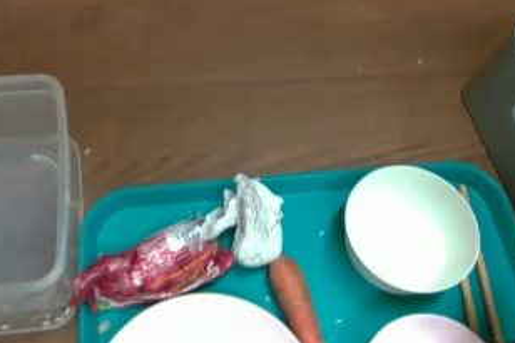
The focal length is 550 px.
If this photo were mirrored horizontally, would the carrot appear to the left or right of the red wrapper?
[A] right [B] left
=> B
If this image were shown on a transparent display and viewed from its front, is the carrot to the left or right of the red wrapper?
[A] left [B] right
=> B
